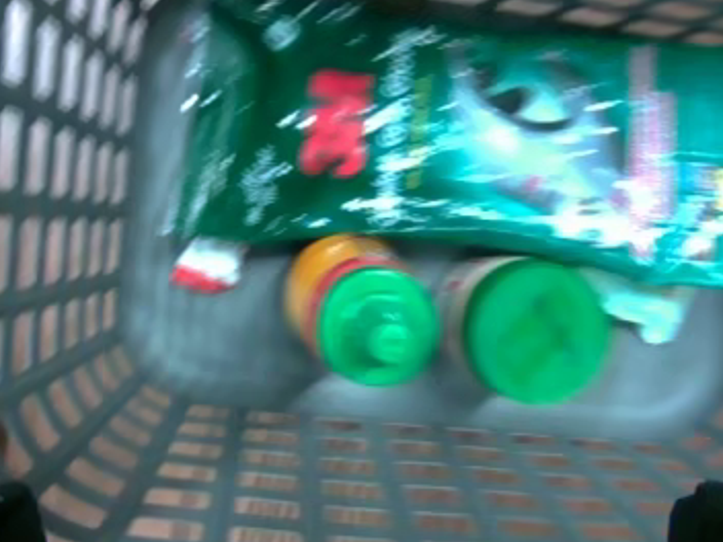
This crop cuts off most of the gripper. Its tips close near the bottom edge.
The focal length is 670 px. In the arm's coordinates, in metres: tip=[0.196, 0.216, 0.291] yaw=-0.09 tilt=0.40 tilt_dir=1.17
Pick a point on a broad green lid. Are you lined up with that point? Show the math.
Broad green lid: at (376, 325)
Spot straight below the gripper: (307, 325)
Gap right in the picture ≈ 0.027 m
Gap up in the picture ≈ 0.003 m
Picture right, in the arm's axes = (cos(yaw), sin(yaw)) = (cos(-0.09), sin(-0.09)) = (0.996, -0.090)
Picture up, in the arm's axes = (-sin(yaw), cos(yaw)) = (0.090, 0.996)
Move = gap right × picture right + gap up × picture up = 0.027 × (0.996, -0.090) + 0.003 × (0.090, 0.996) = (0.027, 0.001) m
Target = tip + move = (0.196, 0.216) + (0.027, 0.001) = (0.223, 0.217) m
Distance to move = √(0.027² + 0.001²) = 0.027 m
Lined up (within 0.02 m)? 0.027 ≥ 0.02, so no
